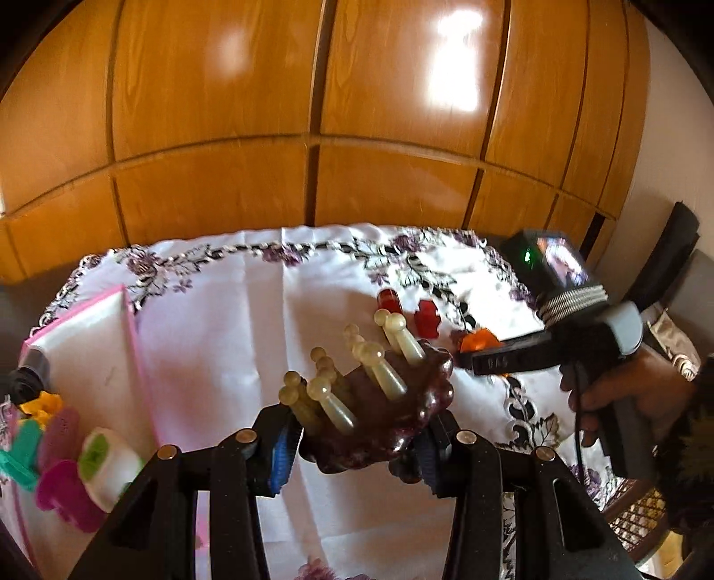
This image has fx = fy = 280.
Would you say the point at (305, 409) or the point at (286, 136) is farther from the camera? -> the point at (286, 136)
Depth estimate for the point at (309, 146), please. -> approx. 419 mm
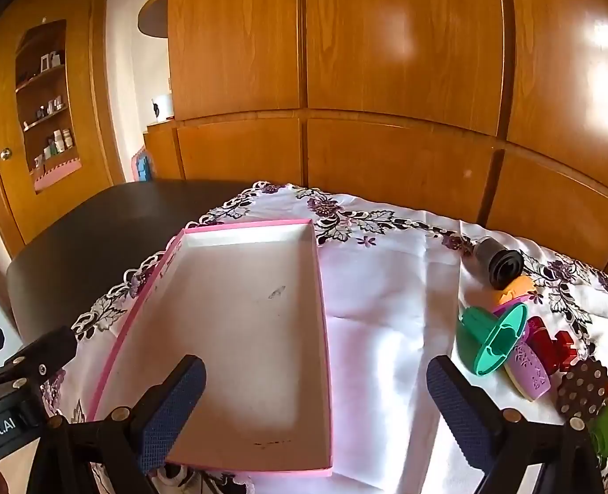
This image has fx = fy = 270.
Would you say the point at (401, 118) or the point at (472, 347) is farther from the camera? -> the point at (401, 118)
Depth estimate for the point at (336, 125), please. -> approx. 495 mm
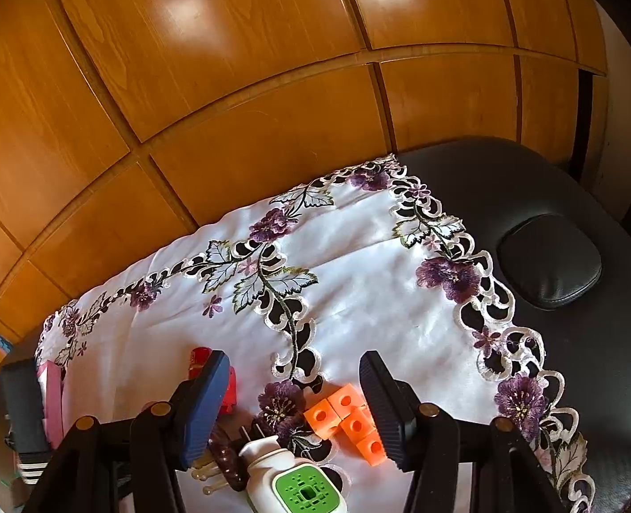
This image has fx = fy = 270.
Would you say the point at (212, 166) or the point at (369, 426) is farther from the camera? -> the point at (212, 166)
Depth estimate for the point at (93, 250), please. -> approx. 412 mm
